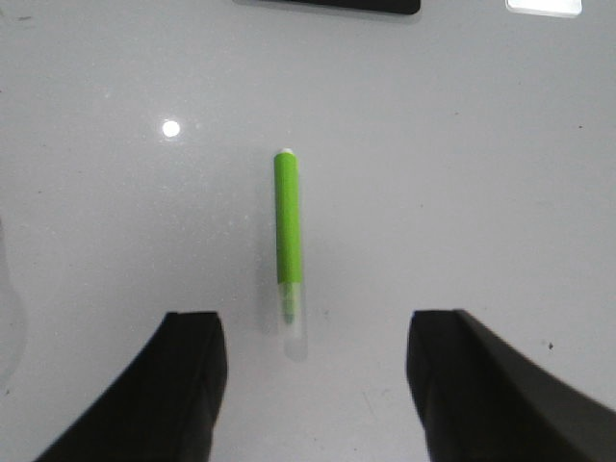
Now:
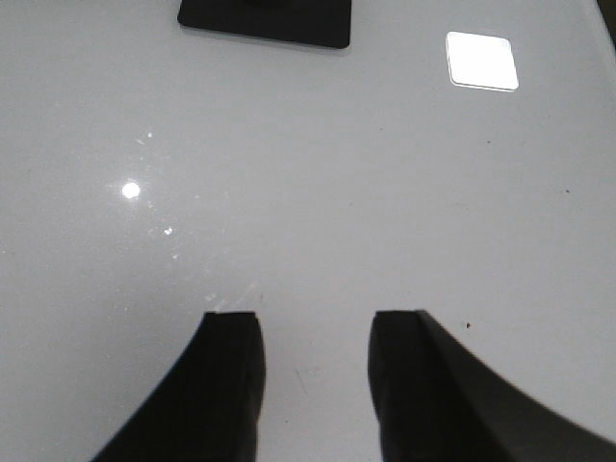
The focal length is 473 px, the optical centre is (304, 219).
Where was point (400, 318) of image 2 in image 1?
on the gripper
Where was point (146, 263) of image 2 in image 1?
[205, 275]
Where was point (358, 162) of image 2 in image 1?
[429, 155]
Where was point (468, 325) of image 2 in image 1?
[550, 345]
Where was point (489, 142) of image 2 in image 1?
[580, 128]
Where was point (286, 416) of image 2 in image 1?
[354, 442]
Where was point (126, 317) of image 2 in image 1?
hidden
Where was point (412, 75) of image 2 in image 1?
[492, 45]
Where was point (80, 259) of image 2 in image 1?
[138, 271]
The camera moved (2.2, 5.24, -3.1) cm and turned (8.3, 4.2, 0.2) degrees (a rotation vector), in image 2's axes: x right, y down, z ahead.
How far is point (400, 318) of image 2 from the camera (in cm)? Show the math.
Match in image 1: it moves with the camera, so can't triangulate
Depth by eye ≈ 10.9 cm
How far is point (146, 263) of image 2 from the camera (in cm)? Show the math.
Match in image 1: (205, 275)
Lens distortion: small
Corrected for the turn = (205, 275) rotated by (-8.3, -4.2, -0.2) degrees = (165, 348)
Disparity in y = 348 - 263 = 85 px
Pixels from centre = 348 - 219 = 129 px
Depth = (focal length × move down - pixels from centre × move ahead) / disparity = (473 × 5.24 - 129 × (-3.1)) / 85 = (2478.52 - (-399.9)) / 85 = 2878.42 / 85 = 33.9 cm
